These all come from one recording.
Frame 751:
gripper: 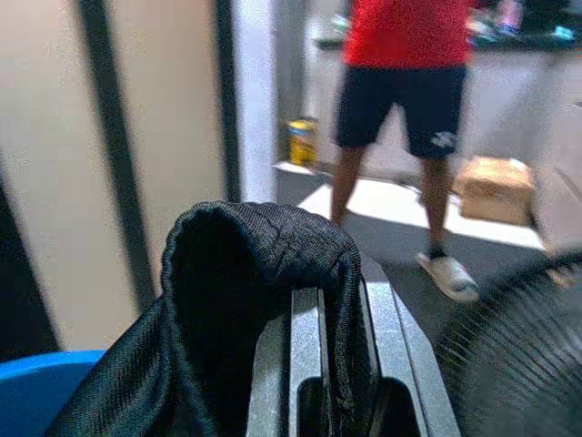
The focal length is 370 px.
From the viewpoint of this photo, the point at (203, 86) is 92.9 cm away.
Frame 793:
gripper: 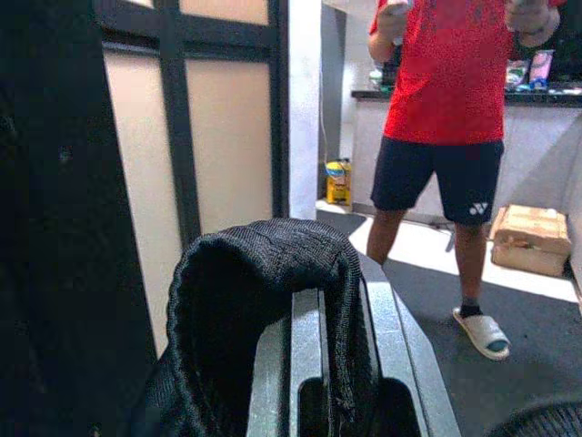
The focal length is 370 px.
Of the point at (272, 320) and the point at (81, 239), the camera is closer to the point at (272, 320).
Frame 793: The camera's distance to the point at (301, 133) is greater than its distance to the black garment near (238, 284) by 107.6 cm.
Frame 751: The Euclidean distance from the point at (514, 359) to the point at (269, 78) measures 104.6 cm.
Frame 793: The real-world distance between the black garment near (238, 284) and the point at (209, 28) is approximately 86.6 cm.
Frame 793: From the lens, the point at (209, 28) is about 81.8 cm away.
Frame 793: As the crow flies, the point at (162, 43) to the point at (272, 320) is 78.1 cm.
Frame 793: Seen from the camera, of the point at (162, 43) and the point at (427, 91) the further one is the point at (427, 91).
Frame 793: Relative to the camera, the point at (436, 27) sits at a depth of 104.6 cm.
